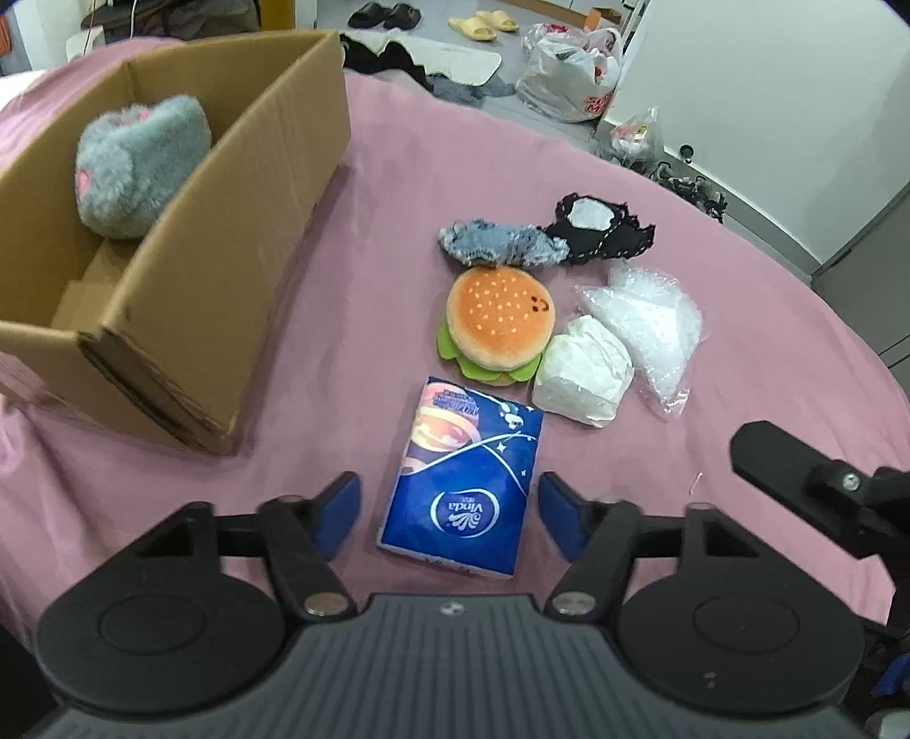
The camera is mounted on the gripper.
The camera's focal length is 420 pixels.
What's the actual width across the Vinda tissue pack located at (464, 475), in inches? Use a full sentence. The Vinda tissue pack located at (464, 475) has a width of 1.9 inches.
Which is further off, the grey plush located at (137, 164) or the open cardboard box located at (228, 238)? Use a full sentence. Out of the grey plush located at (137, 164) and the open cardboard box located at (228, 238), the one further from the camera is the grey plush.
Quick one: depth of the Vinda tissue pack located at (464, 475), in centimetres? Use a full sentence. In camera coordinates, the Vinda tissue pack located at (464, 475) has a depth of 14.7 centimetres.
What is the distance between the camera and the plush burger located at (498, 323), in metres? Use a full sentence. The depth of the plush burger located at (498, 323) is 0.168 metres.
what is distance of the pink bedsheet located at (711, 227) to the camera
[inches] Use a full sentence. The distance between the lens and the pink bedsheet located at (711, 227) is 10.1 inches.
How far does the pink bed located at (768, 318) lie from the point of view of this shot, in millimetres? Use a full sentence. Along the camera's viewing axis, the pink bed located at (768, 318) is 230 millimetres out.
